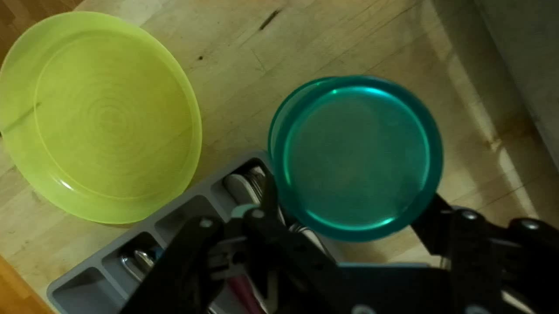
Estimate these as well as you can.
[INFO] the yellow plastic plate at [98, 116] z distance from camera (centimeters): 30
